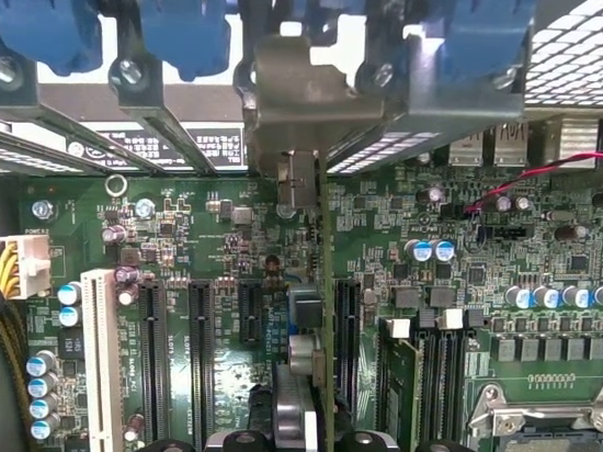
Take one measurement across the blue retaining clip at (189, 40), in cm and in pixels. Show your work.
True span ≈ 1.2 cm
Opposite edges: (144, 40), (229, 40)
Span in pixels = 229 − 144 = 85 px
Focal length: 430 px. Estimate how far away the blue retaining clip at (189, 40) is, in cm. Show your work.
Depth = focal length × true span / span in pixels = 430 × 1.2 / 85 = 6.1 cm
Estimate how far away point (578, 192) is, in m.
0.183
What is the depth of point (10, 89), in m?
0.069
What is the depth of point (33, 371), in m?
0.175
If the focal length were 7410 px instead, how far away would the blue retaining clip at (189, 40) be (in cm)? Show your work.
Depth = focal length × true span / span in pixels = 7410 × 1.2 / 85 = 104.6 cm
